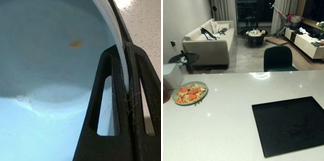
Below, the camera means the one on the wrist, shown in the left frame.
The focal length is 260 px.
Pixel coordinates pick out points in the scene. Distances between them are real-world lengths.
[INFO] pixel column 23, row 62 → pixel column 19, row 41 length: 1.6 cm
[INFO] pixel column 23, row 23 depth estimate: 18.4 cm
[INFO] viewer distance to pixel column 32, row 79: 20.3 cm
[INFO] camera depth of pixel column 77, row 28: 17.7 cm
[INFO] depth at pixel column 23, row 62: 19.8 cm
[INFO] true distance pixel column 32, row 79 to pixel column 18, row 104: 2.2 cm
[INFO] estimated depth of pixel column 18, row 104: 20.6 cm
[INFO] lens-to-pixel column 68, row 51 distance: 18.7 cm
